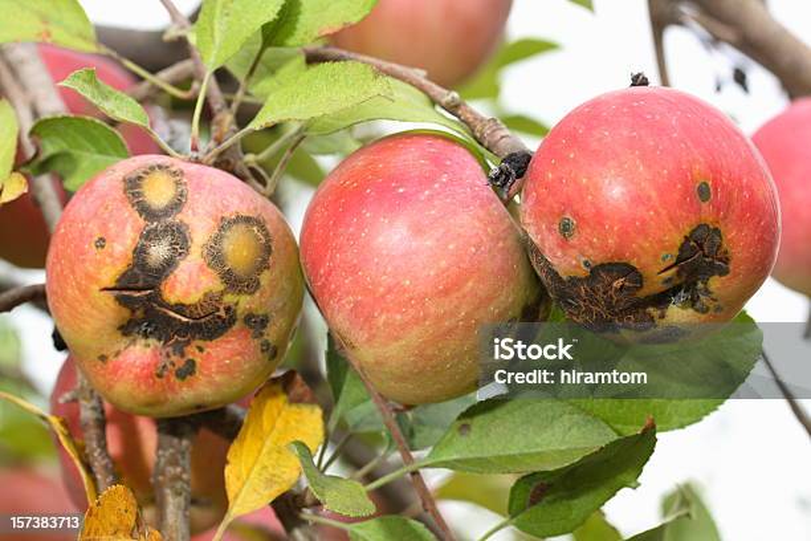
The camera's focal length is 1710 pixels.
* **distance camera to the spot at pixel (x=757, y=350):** 49.3cm.
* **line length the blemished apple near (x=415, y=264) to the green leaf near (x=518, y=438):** 6.7cm.
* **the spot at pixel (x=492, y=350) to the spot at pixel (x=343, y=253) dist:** 4.7cm.
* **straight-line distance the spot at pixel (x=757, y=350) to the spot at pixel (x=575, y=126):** 10.1cm.
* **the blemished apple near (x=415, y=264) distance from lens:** 44.4cm.
